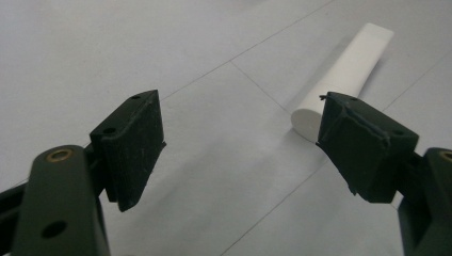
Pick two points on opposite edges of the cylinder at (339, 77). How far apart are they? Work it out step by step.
Physical span ≈ 2.1 cm
Edges: (328, 69), (358, 93)
Apparent span = sqrt((358 - 328)^2 + (93 - 69)^2) = 38 px
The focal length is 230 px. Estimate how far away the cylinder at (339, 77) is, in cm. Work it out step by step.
Distance from the camera = focal length * physical span / apparent span = 230 * 2.1 / 38 = 12.7 cm
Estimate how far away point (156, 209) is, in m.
0.115
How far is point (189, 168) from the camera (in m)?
0.126
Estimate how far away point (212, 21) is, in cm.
18.8
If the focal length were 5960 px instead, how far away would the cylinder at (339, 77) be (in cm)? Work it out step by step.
Distance from the camera = focal length * physical span / apparent span = 5960 * 2.1 / 38 = 329.4 cm
